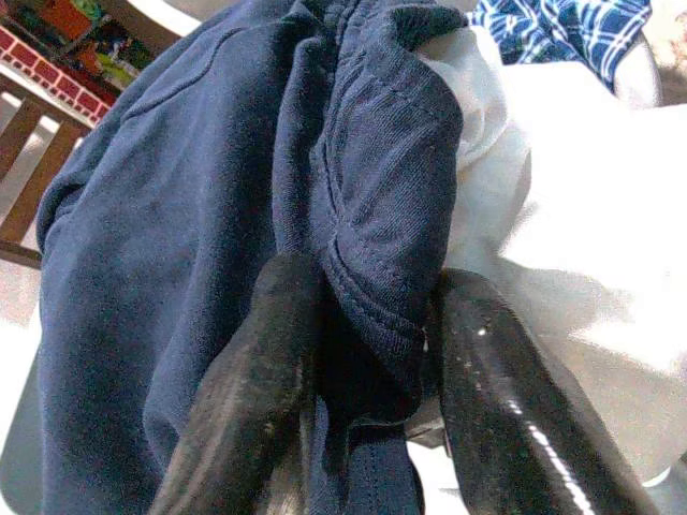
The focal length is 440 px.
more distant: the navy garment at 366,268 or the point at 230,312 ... the point at 230,312
